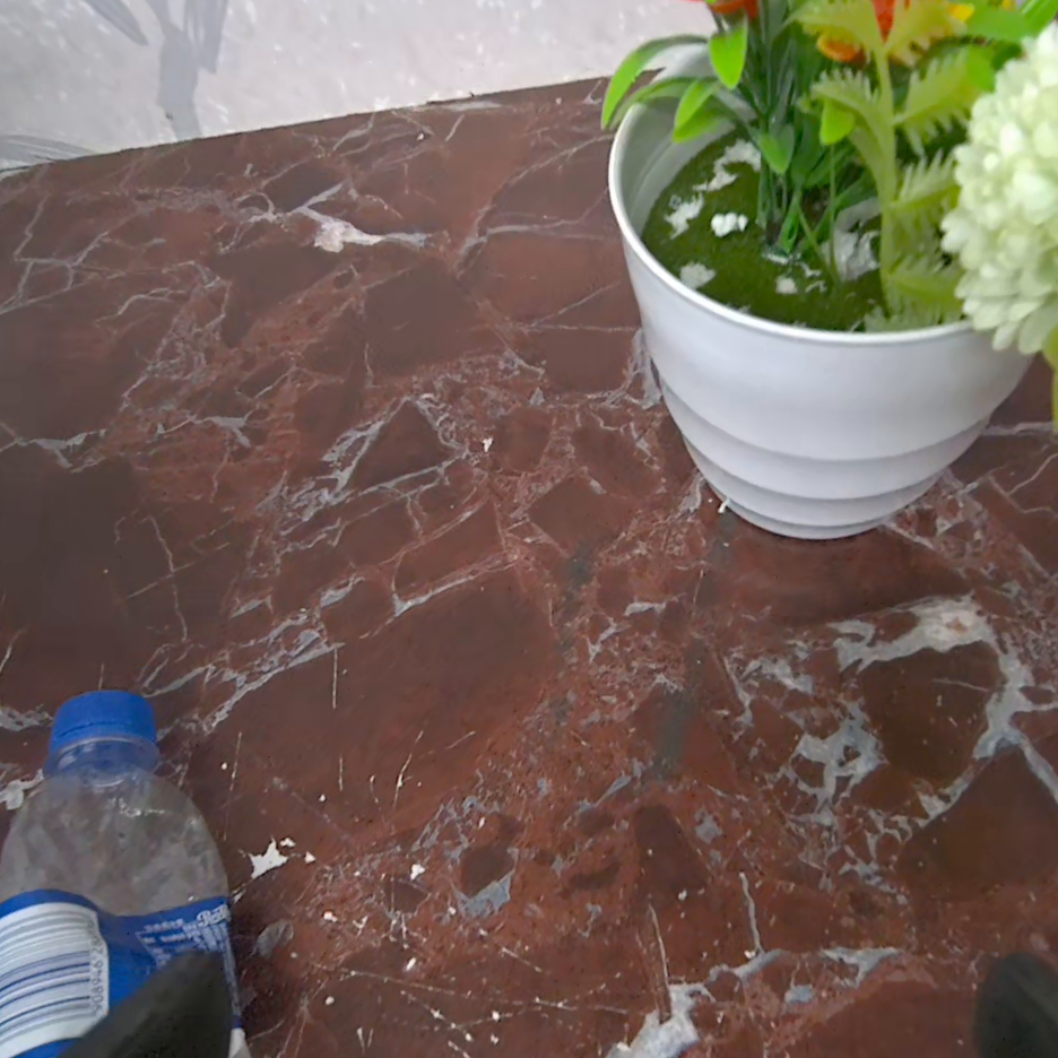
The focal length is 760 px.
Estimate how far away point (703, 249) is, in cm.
22.9
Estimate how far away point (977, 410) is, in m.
0.20
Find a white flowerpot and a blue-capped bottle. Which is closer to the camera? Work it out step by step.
White flowerpot: pixel (820, 424), depth ≈ 19.7 cm
Blue-capped bottle: pixel (112, 886), depth ≈ 21.8 cm
Comparison: 19.7 < 21.8
Closer: white flowerpot
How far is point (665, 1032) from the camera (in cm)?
21.2
